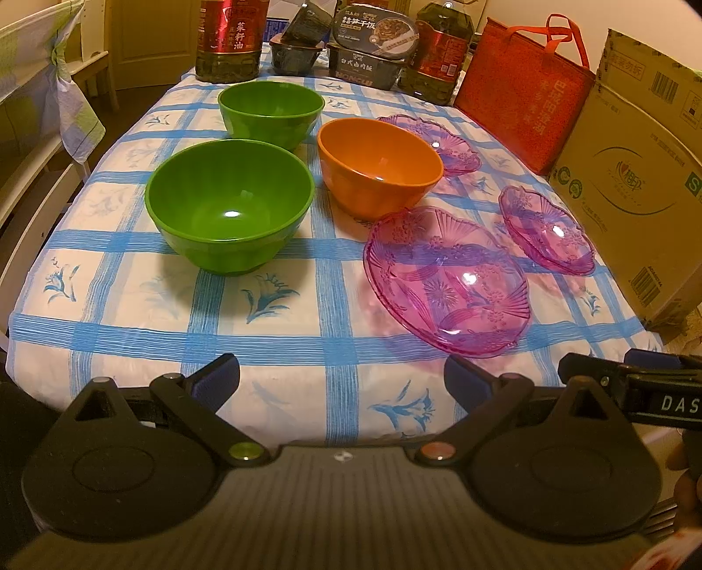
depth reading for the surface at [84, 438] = 2.0 inches
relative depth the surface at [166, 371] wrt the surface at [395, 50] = -16.4 inches
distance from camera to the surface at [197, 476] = 1.9 inches
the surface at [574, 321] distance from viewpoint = 13.6 inches
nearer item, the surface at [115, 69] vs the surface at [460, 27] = The surface at [460, 27]
